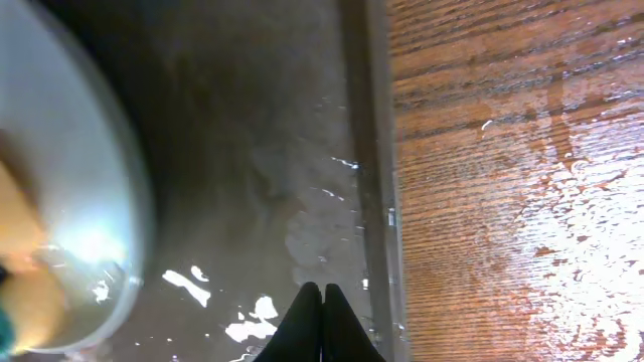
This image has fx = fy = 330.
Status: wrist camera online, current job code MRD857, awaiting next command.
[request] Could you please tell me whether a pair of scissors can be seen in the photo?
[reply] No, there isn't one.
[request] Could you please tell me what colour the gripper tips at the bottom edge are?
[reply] Black
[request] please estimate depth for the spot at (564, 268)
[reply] 0.117 meters
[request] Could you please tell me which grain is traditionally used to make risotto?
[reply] Rice
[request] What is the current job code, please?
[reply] MRD857
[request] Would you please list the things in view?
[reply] There is a dark wet tray, a pale rounded dish holding some blurry tan items, a wet wooden surface and the tips of a gripper.
